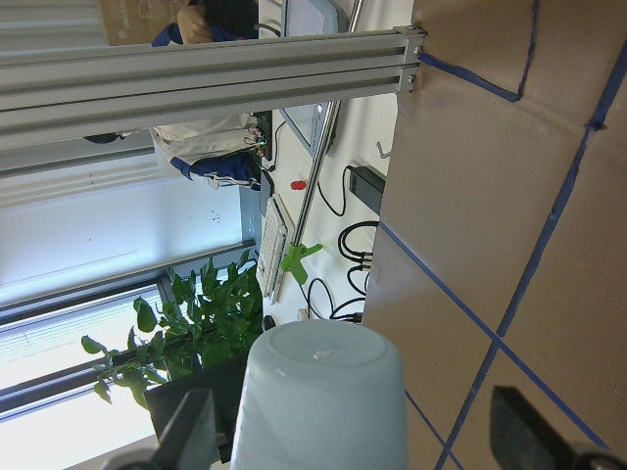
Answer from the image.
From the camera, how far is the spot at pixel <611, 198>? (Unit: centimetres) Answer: 34.9 cm
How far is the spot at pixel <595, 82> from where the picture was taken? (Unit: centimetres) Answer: 33.9 cm
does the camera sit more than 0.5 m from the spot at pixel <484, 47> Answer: no
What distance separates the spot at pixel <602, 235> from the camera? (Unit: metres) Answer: 0.363 m
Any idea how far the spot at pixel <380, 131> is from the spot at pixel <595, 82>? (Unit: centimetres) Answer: 41.2 cm
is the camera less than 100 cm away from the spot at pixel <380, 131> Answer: yes
